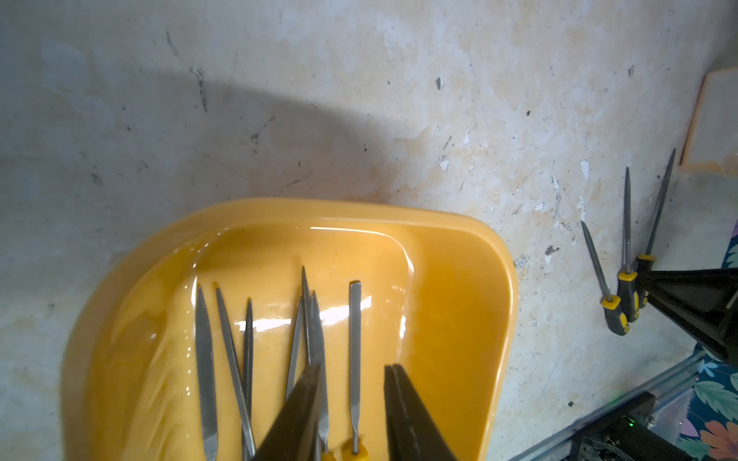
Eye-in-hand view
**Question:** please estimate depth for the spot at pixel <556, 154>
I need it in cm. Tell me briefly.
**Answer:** Relative to the camera, the spot at pixel <556, 154> sits at a depth of 21.5 centimetres.

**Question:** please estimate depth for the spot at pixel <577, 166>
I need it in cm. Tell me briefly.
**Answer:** Relative to the camera, the spot at pixel <577, 166> sits at a depth of 22.9 centimetres.

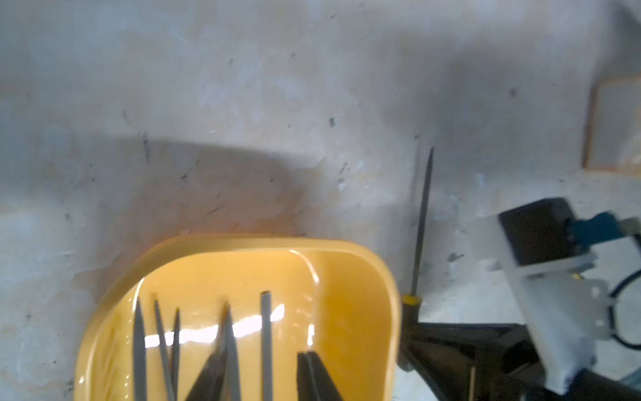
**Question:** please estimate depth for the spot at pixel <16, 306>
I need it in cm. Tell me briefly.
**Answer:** Relative to the camera, the spot at pixel <16, 306> sits at a depth of 13.5 centimetres.

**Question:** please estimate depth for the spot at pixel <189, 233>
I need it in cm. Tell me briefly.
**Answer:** Relative to the camera, the spot at pixel <189, 233> sits at a depth of 17.9 centimetres.

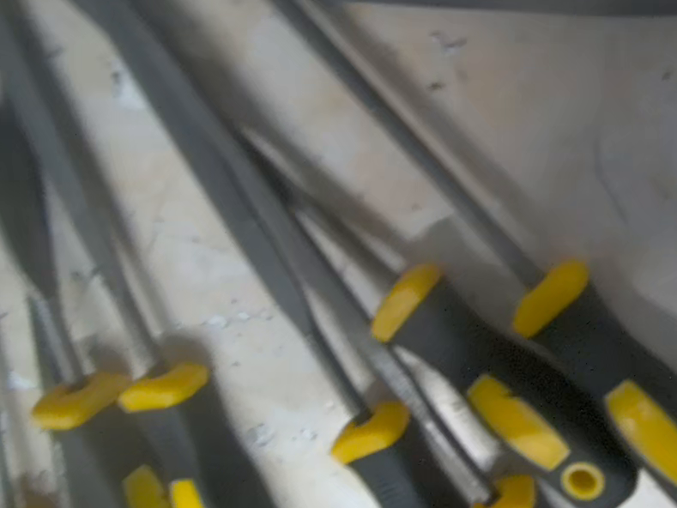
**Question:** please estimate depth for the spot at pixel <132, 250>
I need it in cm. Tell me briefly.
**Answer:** Relative to the camera, the spot at pixel <132, 250> sits at a depth of 14.8 centimetres.

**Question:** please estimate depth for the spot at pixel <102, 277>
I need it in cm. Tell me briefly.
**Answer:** Relative to the camera, the spot at pixel <102, 277> sits at a depth of 15.1 centimetres.

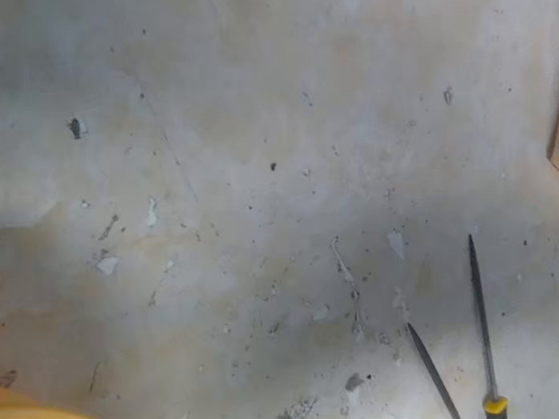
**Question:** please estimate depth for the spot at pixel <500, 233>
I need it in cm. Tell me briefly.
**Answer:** Relative to the camera, the spot at pixel <500, 233> sits at a depth of 36.4 centimetres.

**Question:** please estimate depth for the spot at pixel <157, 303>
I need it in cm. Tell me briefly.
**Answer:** Relative to the camera, the spot at pixel <157, 303> sits at a depth of 21.7 centimetres.

